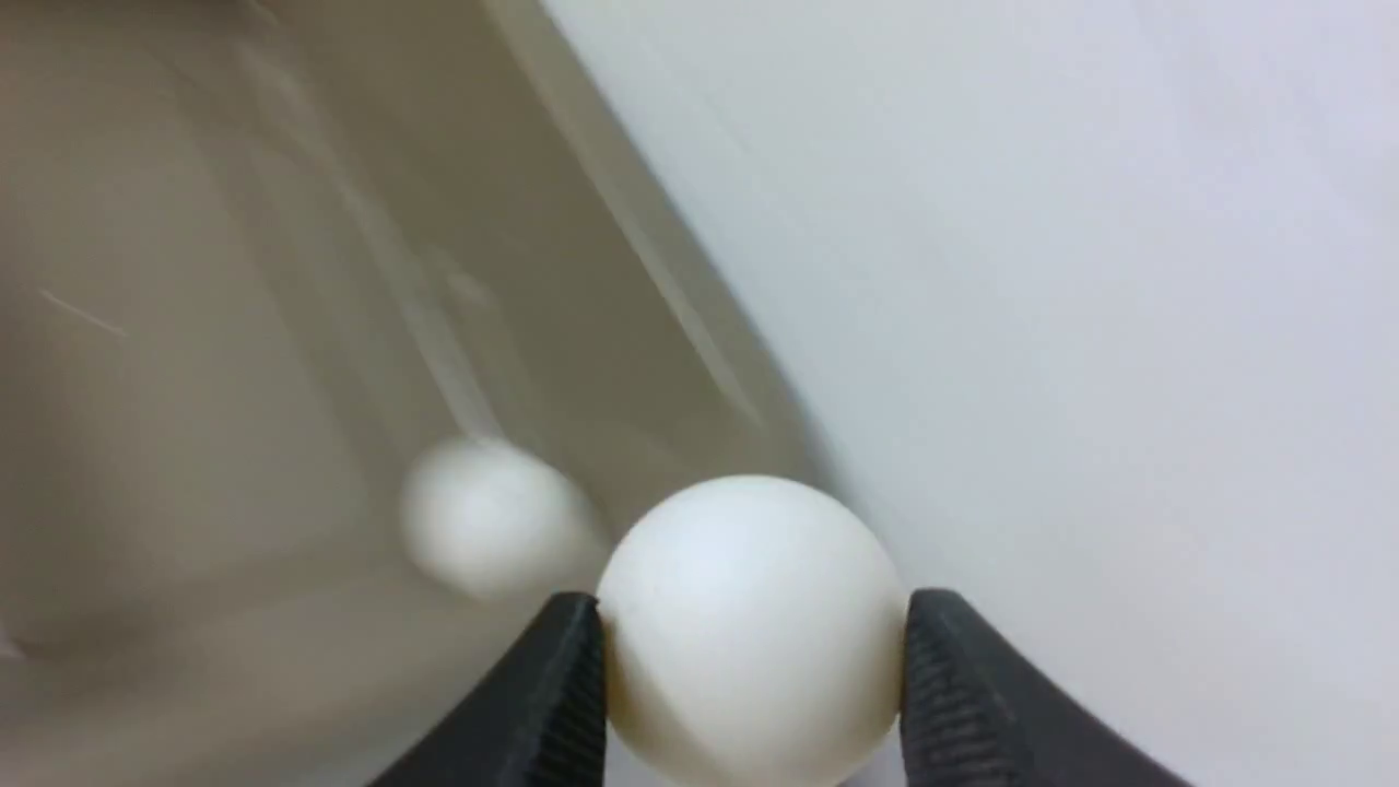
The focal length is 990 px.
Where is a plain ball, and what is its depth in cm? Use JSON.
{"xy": [750, 591], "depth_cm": 11.0}
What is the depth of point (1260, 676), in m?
0.190
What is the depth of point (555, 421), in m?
0.299
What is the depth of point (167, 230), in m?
0.300
